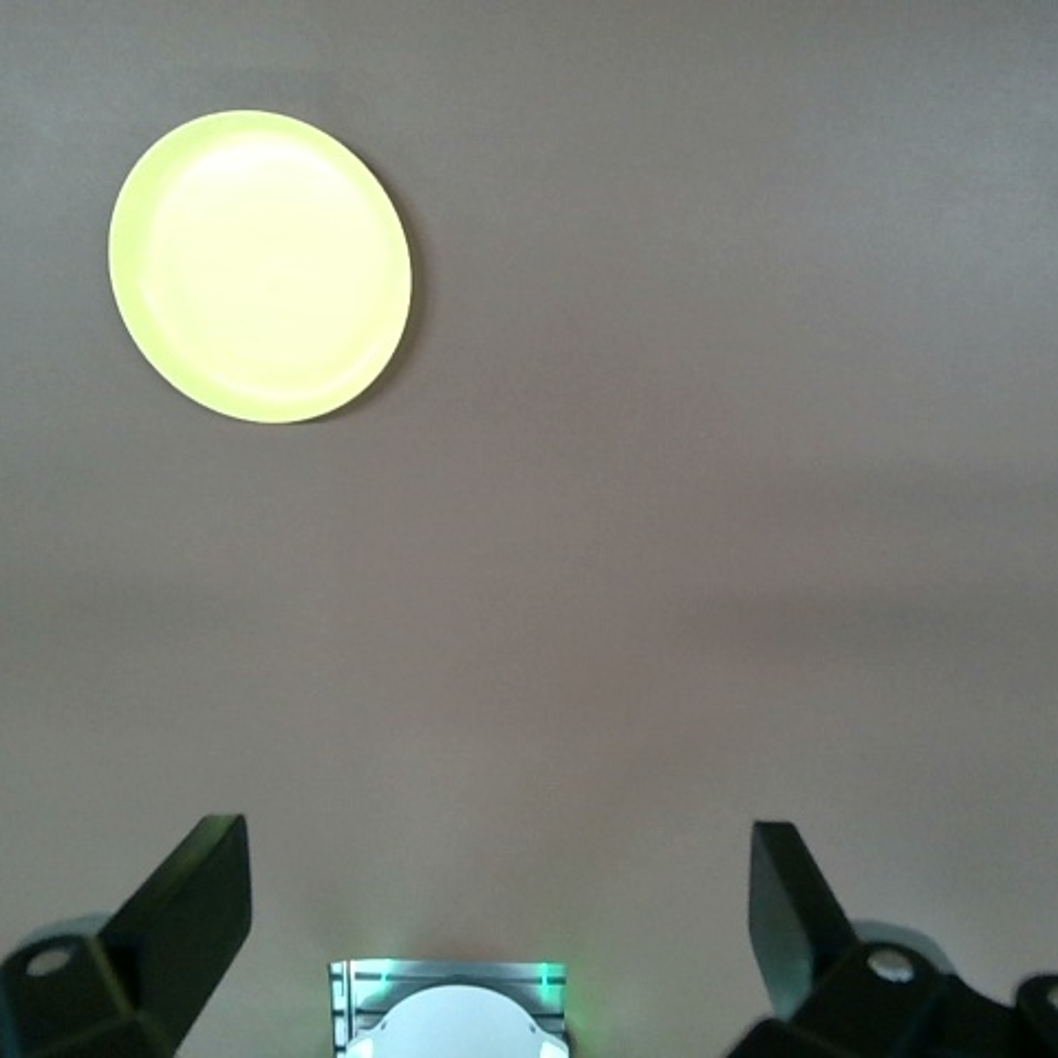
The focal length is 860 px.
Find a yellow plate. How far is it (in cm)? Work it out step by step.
Position in the image: (258, 247)
Edges: (146, 153), (374, 380)
Size in pixels = √((374 - 146)² + (380 - 153)²) = 322 px
Actual size ≈ 18.7 cm
Depth = focal length × actual size / size in pixels = 860 × 18.7 / 322 = 49.9 cm
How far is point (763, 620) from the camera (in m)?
0.62
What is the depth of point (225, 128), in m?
0.51
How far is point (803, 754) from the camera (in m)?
0.66
